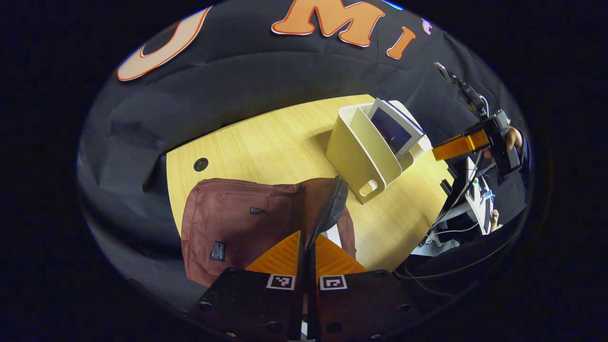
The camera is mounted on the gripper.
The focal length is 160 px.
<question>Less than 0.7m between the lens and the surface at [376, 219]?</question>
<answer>Yes.</answer>
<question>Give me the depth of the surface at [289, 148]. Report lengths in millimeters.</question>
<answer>About 517mm from the camera.</answer>
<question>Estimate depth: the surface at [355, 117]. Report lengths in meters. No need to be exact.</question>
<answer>Around 0.41m.</answer>
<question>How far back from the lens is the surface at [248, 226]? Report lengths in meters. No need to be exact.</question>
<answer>Depth: 0.32m.</answer>
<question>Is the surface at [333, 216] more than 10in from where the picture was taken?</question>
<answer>No.</answer>
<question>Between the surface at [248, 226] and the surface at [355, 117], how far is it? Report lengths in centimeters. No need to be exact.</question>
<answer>Looks like 45cm.</answer>
